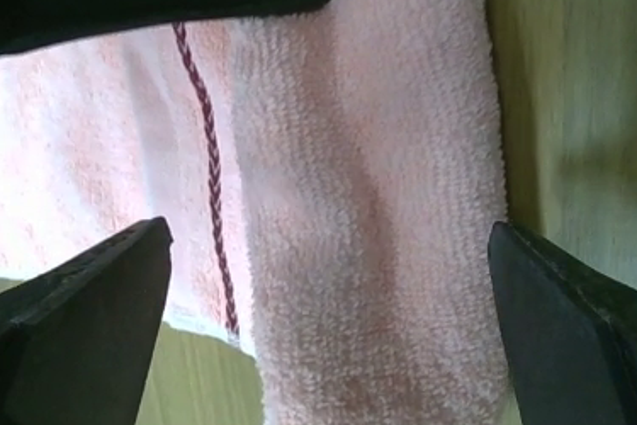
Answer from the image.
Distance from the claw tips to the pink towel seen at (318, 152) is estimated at two centimetres.
